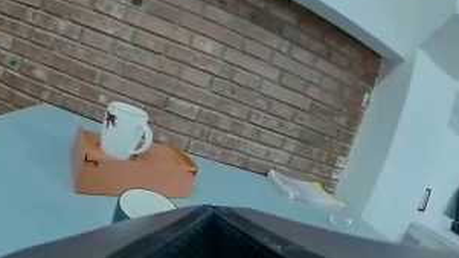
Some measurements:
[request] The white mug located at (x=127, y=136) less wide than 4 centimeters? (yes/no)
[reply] No.
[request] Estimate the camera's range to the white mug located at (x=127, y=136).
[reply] 38.0 centimeters.
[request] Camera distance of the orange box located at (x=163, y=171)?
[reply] 42.8 centimeters.
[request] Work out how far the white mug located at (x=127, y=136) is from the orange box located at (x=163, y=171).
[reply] 10.5 centimeters.
